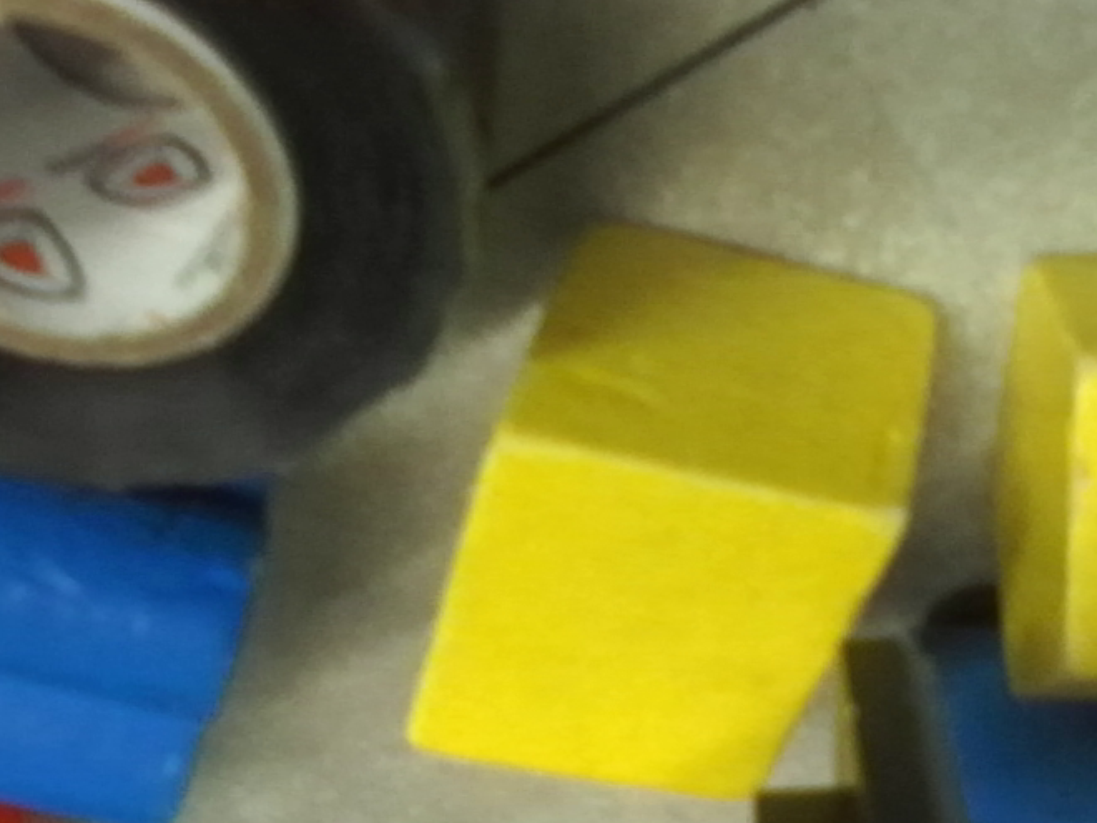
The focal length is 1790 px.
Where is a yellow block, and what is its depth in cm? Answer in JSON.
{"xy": [700, 461], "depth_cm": 13.8}
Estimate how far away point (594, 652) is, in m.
0.152
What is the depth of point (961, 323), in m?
0.166
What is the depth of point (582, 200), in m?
0.153
